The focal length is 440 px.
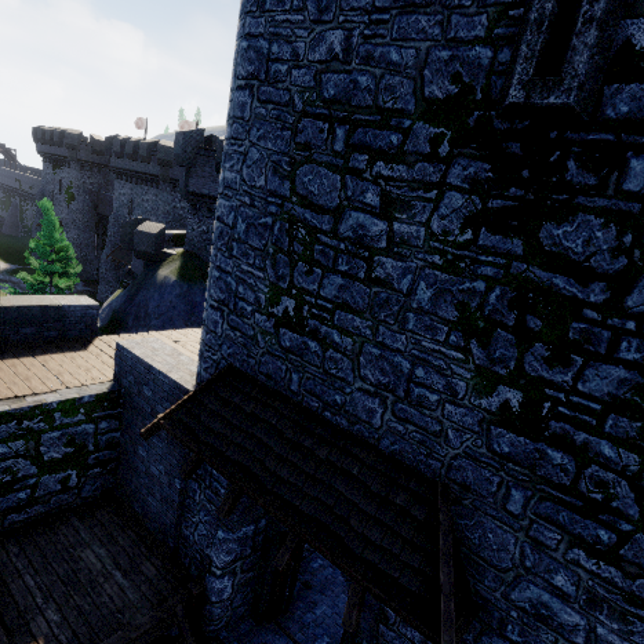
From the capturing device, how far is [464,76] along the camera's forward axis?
16.3 ft

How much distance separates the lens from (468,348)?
16.7ft

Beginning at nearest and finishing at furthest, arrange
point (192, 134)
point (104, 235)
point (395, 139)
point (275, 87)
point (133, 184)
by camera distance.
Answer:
point (395, 139)
point (275, 87)
point (192, 134)
point (133, 184)
point (104, 235)

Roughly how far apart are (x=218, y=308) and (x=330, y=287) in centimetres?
260

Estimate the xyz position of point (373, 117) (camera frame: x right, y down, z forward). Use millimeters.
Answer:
(661, -2581, 5733)

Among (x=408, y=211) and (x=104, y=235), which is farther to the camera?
(x=104, y=235)

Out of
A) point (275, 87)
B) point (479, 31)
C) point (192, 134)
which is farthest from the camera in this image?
point (192, 134)

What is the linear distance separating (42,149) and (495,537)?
7035cm

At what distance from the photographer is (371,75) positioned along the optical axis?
5.71 metres

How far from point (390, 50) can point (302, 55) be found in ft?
4.88

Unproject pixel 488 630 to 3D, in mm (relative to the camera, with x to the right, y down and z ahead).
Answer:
(2024, 3740, 5092)

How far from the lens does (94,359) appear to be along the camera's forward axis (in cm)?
1155

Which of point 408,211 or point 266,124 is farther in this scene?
point 266,124

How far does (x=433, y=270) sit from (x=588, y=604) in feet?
13.0

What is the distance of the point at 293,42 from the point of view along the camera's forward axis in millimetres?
6505

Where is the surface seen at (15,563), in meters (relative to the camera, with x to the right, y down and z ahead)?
(-5.95, 4.72, 8.57)

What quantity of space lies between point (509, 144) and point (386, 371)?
118 inches

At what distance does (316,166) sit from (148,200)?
43.0 metres

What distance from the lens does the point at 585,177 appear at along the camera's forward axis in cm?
425

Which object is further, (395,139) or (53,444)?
(53,444)

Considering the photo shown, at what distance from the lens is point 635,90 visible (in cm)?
397

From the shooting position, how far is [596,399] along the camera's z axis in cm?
426

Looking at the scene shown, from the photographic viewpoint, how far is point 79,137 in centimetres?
5360
